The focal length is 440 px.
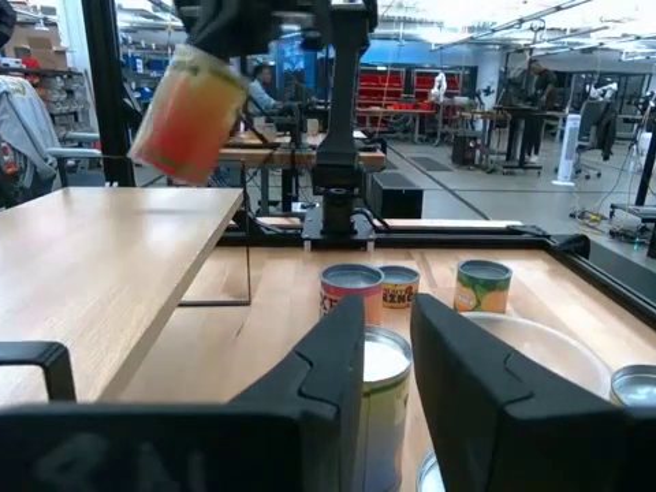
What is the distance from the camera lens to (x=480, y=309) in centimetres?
50.7

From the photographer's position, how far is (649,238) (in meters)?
3.575

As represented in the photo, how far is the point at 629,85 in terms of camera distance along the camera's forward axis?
4.400m

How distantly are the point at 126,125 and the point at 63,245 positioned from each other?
0.456 m

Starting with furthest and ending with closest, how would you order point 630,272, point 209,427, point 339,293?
point 630,272 → point 339,293 → point 209,427

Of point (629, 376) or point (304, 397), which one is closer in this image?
point (304, 397)

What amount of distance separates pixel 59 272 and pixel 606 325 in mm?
548

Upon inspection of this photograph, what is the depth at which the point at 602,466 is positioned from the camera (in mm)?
40

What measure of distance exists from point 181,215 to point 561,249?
0.605 meters

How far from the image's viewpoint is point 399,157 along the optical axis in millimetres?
4700

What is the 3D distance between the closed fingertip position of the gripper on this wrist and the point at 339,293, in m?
0.313

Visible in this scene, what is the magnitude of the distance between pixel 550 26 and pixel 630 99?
1.124 meters

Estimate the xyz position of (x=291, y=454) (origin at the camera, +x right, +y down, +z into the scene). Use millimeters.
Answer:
(-3, 17, 36)

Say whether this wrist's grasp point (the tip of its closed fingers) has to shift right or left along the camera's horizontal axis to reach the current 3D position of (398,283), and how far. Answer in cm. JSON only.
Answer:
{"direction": "right", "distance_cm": 6.9}

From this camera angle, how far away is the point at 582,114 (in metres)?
4.492

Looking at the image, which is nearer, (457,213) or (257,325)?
(257,325)

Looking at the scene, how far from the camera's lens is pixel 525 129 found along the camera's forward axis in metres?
4.742

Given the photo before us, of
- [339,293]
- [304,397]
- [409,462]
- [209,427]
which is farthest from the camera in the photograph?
[339,293]

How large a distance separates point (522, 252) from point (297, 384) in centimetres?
76.9

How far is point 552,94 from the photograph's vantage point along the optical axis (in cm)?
457.0

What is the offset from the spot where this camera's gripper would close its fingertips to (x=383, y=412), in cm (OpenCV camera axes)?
(1.8, 8.1, 15.8)

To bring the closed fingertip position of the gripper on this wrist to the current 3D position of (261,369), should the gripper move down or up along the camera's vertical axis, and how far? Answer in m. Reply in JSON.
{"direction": "down", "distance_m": 0.101}

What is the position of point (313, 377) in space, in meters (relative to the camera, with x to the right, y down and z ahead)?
(-0.002, 0.019, 0.066)

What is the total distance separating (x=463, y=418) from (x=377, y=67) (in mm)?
4964

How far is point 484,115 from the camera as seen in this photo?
4.772 m

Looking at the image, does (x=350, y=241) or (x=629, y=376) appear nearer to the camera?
(x=629, y=376)

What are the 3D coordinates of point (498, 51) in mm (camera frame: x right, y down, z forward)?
(1808, -2066, 4629)
